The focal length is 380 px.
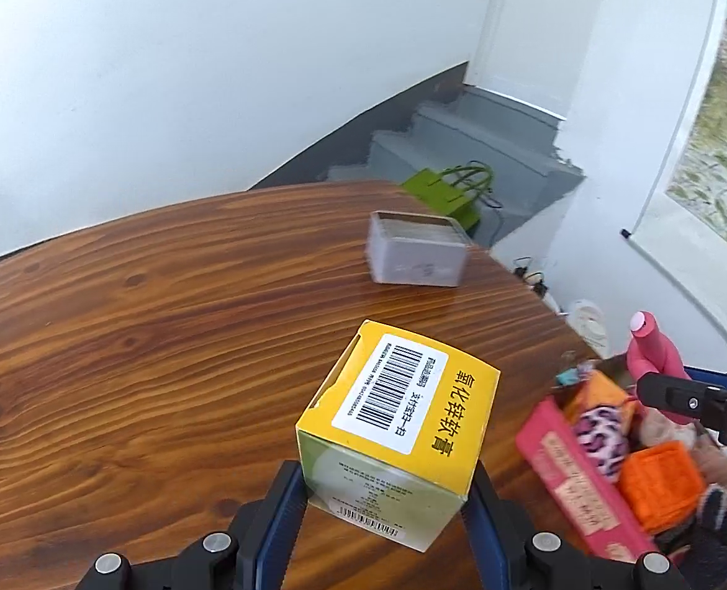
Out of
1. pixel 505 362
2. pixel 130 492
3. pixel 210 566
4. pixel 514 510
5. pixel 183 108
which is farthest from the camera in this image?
pixel 183 108

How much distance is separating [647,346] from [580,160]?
1.399m

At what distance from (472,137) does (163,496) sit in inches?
64.73

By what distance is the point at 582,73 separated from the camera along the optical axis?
1.139 m

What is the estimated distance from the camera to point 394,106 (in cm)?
180.4

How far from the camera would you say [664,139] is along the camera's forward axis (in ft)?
2.895

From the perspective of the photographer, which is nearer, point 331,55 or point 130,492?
point 130,492

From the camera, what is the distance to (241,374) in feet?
1.039

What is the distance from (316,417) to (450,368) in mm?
39

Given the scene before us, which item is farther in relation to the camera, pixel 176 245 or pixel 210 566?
pixel 176 245

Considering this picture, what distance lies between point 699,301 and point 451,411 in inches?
49.40

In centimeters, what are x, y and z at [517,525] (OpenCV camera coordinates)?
(3.5, 5.1, 7.0)

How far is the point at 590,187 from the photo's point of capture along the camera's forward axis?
3.997 ft

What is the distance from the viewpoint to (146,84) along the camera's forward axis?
4.148 feet

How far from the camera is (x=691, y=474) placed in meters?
0.171

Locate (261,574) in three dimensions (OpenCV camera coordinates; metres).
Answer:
(-0.021, 0.053, 0.058)

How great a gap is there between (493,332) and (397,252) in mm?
139

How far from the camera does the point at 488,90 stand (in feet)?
5.625

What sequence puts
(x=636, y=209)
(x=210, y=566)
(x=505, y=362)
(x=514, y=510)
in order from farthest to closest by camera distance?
1. (x=636, y=209)
2. (x=505, y=362)
3. (x=514, y=510)
4. (x=210, y=566)

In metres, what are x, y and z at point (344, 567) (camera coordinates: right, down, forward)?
(-0.014, 0.170, 0.196)

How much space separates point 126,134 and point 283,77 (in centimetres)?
73.0

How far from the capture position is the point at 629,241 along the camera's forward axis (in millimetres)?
1083

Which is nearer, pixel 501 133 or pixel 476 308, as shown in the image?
pixel 476 308
